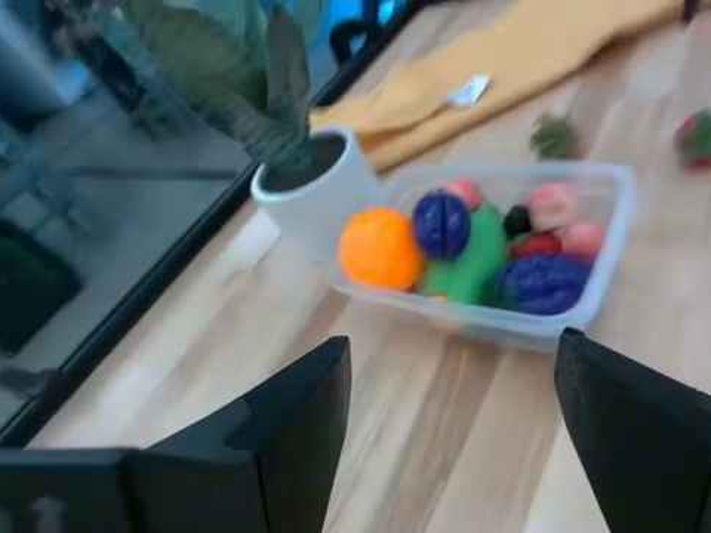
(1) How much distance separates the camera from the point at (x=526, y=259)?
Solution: around 25.4 centimetres
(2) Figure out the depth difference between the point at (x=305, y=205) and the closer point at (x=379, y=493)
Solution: around 11.1 centimetres
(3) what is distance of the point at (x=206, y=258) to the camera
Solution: around 51.3 centimetres
